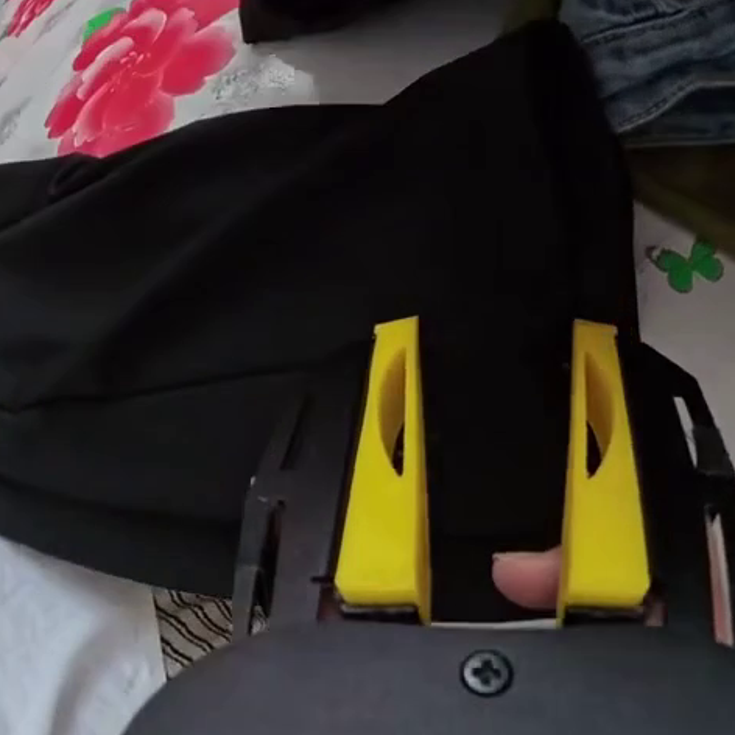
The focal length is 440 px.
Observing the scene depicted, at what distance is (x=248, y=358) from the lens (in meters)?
0.23

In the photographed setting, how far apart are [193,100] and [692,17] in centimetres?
32.5

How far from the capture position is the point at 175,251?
0.807ft

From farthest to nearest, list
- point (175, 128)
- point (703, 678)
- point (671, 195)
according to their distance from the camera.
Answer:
1. point (175, 128)
2. point (671, 195)
3. point (703, 678)

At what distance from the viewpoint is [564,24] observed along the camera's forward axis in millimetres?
160

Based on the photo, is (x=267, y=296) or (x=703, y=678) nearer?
(x=703, y=678)

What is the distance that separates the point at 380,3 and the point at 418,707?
0.34m

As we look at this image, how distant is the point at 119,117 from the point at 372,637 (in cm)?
41.7

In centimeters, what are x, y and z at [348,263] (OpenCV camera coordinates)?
(-1.1, -5.1, 21.7)

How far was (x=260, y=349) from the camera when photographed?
0.23m

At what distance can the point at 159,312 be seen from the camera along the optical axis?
0.24m

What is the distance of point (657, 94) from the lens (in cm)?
14.0

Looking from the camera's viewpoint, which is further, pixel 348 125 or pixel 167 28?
pixel 167 28

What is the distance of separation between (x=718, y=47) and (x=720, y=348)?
0.15 m

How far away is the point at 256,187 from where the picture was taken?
0.23 metres

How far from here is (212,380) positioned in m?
0.24

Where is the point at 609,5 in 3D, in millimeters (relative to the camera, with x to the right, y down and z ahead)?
(97, -161, 130)

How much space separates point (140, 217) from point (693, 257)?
329 mm

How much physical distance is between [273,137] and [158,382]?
15.4 cm

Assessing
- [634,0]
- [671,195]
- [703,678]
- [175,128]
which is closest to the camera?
[703,678]

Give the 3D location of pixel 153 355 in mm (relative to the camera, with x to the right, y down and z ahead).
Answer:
(-127, -5, 248)

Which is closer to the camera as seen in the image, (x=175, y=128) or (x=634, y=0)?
(x=634, y=0)

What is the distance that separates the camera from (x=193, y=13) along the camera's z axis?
0.30m
